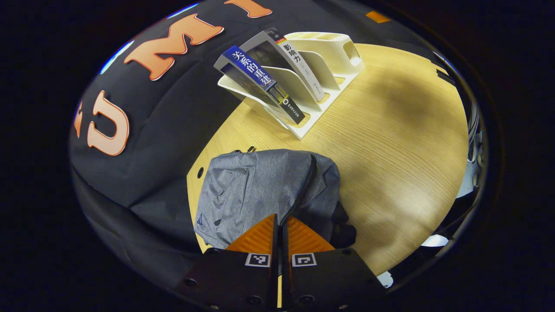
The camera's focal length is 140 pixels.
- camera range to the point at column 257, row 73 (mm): 202
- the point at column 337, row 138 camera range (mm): 248
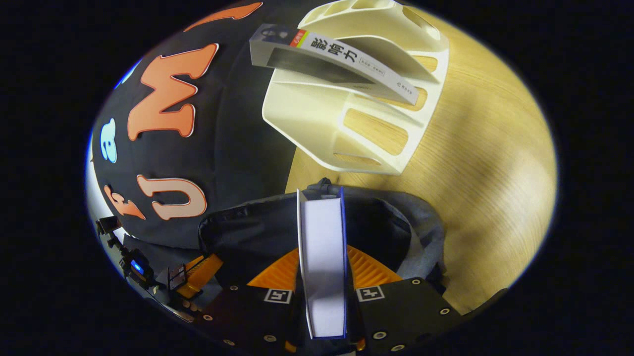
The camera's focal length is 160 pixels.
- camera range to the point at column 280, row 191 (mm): 747
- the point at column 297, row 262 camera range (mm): 107
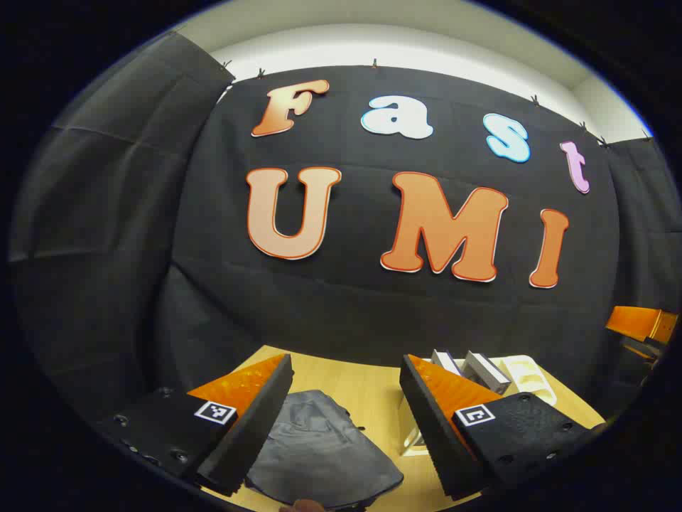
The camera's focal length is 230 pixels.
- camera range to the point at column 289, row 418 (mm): 384
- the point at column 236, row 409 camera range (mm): 65
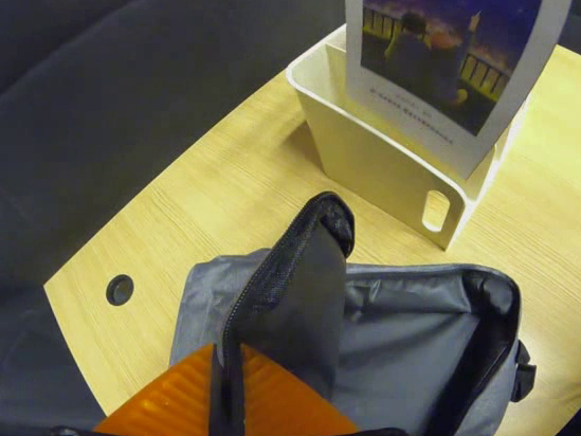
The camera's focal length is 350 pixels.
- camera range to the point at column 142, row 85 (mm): 420
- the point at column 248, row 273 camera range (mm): 413
